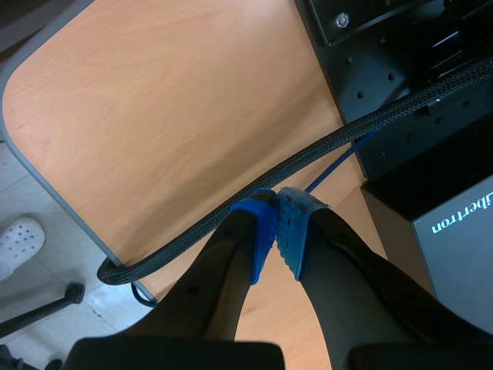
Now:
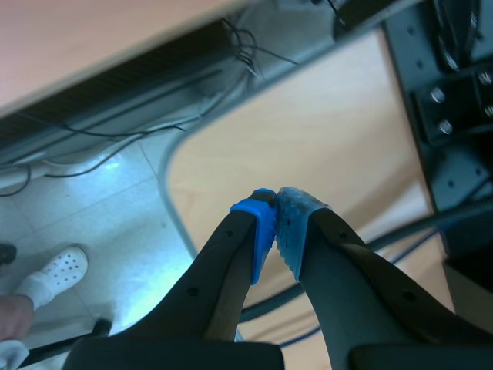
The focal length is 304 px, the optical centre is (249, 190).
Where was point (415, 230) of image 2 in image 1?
[315, 154]
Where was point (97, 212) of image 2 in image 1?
hidden
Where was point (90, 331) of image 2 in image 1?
[63, 296]
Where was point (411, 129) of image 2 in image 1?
[306, 30]
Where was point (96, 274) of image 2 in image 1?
[57, 241]
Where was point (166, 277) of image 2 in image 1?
hidden
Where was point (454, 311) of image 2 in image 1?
[378, 237]
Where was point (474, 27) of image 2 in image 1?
out of view
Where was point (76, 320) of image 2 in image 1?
[47, 288]
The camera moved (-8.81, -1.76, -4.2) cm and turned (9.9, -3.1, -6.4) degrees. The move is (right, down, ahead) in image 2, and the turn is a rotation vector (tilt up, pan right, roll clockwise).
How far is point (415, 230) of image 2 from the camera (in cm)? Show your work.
Same point in image 1: (315, 154)
Lens distortion: small
With the camera's turn undone = (315, 154) rotated by (-9.9, 3.1, 6.4) degrees = (333, 215)
Parallax in x = 333 - 415 = -82 px
Pixels from centre = 333 - 249 = 84 px
Depth = (focal length · move right - pixels from centre · move ahead) / parallax = (304 · (-8.81) - 84 · (-4.2)) / (-82) = (-2678.24 - (-352.8)) / (-82) = -2325.44 / (-82) = 28.4 cm
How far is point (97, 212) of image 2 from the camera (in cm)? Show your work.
Same point in image 1: hidden, so can't triangulate
Depth by eye ≈ 102.1 cm
